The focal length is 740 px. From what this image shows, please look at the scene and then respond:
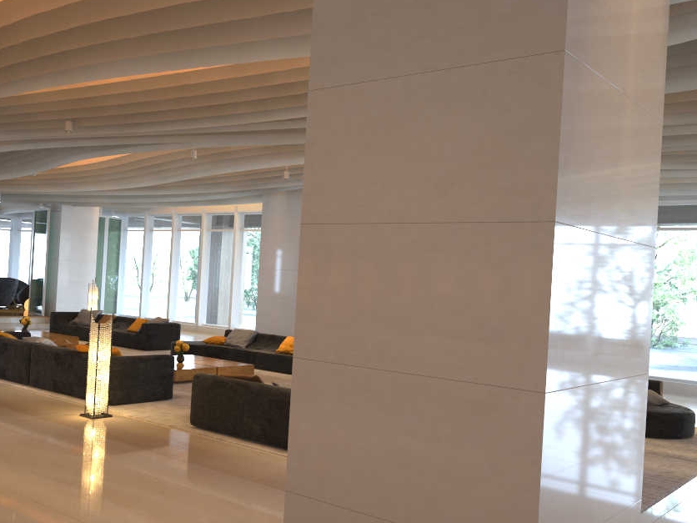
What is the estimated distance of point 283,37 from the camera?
20.9 feet

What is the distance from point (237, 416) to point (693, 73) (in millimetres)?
5249

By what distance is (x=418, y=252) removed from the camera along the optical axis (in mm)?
3054

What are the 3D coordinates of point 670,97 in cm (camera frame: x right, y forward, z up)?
(331, 765, 168)

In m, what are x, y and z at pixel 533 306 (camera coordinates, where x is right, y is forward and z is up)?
(0.68, 2.73, -0.17)

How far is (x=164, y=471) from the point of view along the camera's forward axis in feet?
19.6

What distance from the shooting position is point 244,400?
23.8 feet

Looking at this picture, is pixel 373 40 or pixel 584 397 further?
pixel 373 40

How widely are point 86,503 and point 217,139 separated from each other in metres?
6.27

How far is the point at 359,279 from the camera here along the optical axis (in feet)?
10.6

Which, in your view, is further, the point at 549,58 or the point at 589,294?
the point at 589,294

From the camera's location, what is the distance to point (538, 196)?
9.00 ft

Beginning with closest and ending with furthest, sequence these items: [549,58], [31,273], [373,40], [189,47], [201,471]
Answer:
[549,58] < [373,40] < [201,471] < [189,47] < [31,273]

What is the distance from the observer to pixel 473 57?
295cm

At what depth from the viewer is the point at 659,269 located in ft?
45.4

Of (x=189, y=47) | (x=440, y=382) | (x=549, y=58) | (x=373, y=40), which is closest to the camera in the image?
(x=549, y=58)

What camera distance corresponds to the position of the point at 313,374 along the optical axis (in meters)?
3.37

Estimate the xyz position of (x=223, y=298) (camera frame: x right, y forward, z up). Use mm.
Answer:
(-3606, 21232, -1058)

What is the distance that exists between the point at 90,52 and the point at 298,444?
5239 millimetres

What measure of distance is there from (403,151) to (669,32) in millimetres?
3412

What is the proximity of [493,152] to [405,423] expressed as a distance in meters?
1.15

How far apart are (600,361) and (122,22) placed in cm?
530

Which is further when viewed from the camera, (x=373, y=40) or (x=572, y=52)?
(x=373, y=40)
